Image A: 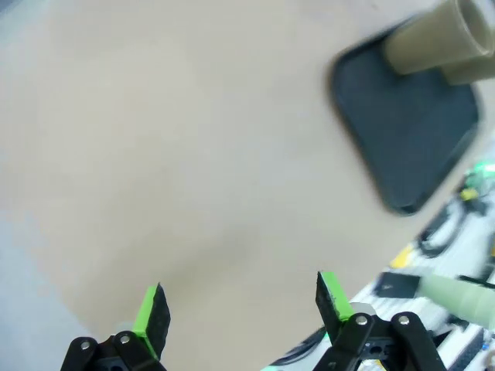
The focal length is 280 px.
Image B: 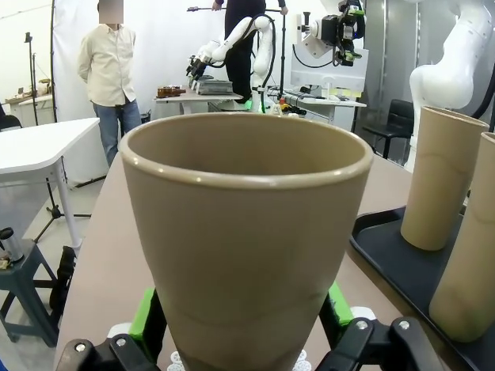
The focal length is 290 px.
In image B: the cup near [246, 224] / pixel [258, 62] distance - 2027 mm
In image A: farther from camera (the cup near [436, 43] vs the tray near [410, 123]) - The tray
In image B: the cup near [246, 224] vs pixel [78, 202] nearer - The cup near [246, 224]
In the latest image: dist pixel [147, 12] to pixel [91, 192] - 1761 mm
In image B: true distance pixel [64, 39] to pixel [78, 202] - 1405 mm
